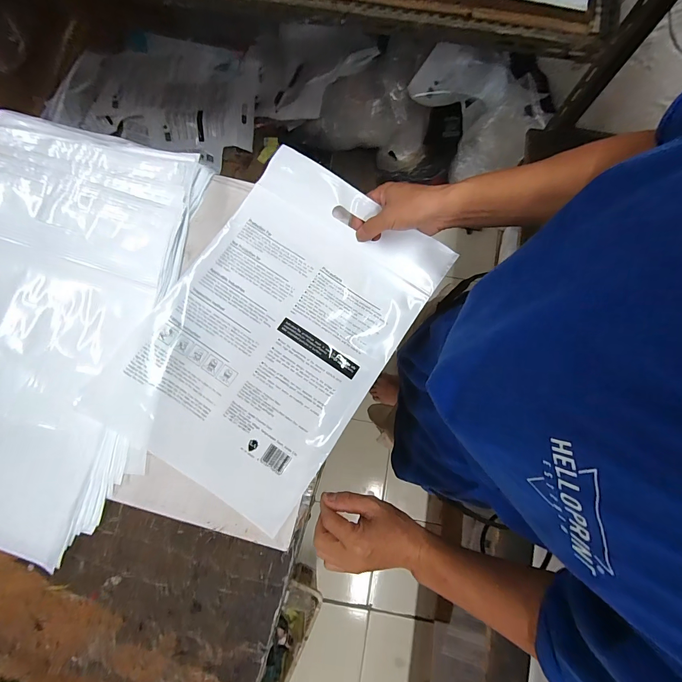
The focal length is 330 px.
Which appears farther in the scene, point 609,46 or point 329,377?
point 609,46

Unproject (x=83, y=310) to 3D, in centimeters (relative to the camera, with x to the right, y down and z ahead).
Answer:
(-34.1, -4.0, 44.3)

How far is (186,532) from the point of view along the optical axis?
42.3 cm

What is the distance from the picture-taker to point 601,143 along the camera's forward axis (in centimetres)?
33.8

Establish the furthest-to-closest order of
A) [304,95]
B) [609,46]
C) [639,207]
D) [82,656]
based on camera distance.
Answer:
[304,95] > [609,46] > [82,656] > [639,207]

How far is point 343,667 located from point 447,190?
160.2 centimetres

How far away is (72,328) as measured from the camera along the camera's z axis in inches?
17.39

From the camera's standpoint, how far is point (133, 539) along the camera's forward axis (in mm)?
424

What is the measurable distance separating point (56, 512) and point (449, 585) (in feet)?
1.581

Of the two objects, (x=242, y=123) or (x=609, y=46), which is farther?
(x=242, y=123)

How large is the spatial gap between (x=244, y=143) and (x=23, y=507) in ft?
4.837

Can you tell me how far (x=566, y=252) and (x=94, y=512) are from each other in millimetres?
593

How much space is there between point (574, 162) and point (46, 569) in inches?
30.51

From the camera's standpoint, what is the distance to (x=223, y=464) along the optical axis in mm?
427

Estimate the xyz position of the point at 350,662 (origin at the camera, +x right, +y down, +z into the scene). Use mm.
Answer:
(36, 1191, 1240)

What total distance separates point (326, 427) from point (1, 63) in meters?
2.124

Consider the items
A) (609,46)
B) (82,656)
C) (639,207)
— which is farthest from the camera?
(609,46)

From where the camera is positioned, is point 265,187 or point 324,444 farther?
point 265,187

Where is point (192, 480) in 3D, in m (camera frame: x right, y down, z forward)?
(-0.190, 0.178, 0.428)

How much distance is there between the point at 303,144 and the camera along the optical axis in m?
1.483

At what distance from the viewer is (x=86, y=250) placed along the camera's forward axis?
438 millimetres

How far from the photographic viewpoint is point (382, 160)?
1310 millimetres

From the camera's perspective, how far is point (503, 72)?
120.0 centimetres
